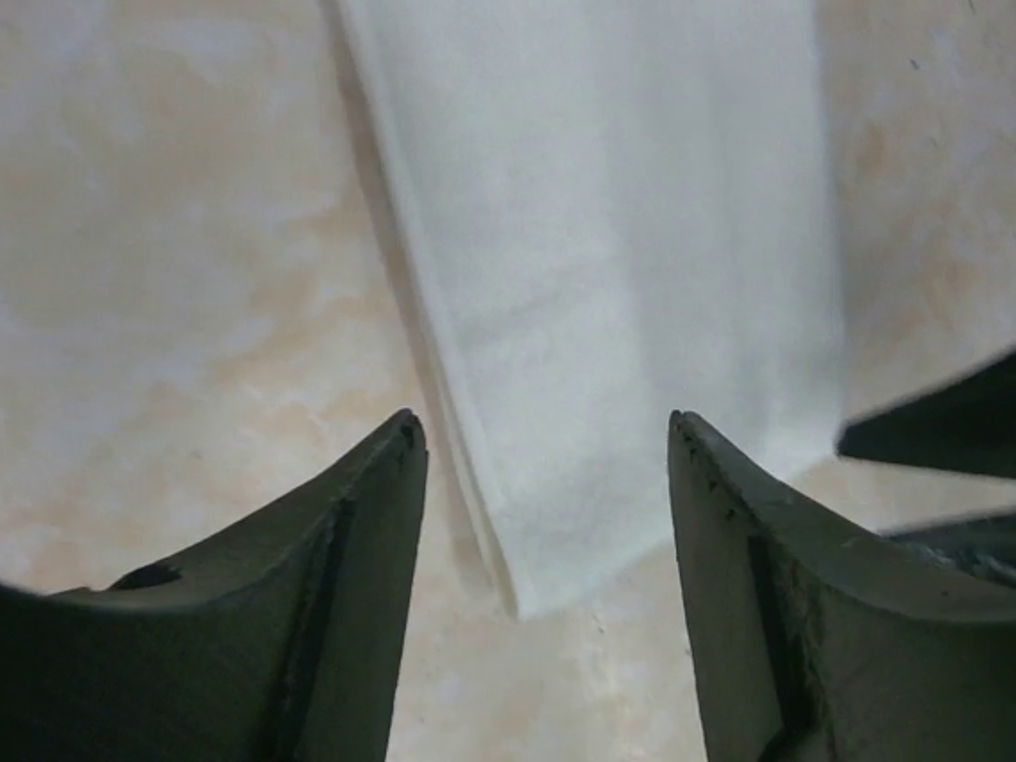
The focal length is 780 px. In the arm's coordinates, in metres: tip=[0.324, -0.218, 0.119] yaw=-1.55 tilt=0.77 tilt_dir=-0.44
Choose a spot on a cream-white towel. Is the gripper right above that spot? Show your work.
Cream-white towel: pixel (582, 38)
Where the gripper would land: (413, 334)
Offset right in the image ≈ 0.056 m
Offset up in the image ≈ 0.093 m
Image right, in the arm's axes = (cos(yaw), sin(yaw)) = (cos(-1.55), sin(-1.55)) = (0.021, -1.000)
Image up, in the arm's axes = (-sin(yaw), cos(yaw)) = (1.000, 0.021)
Move = offset right × image right + offset up × image up = 0.056 × (0.021, -1.000) + 0.093 × (1.000, 0.021) = (0.094, -0.054) m
New position = tip + move = (0.324, -0.218) + (0.094, -0.054) = (0.418, -0.272) m
Distance to move = √(0.094² + (-0.054)²) = 0.108 m
Lined up (within 0.02 m)? 0.108 ≥ 0.02, so no
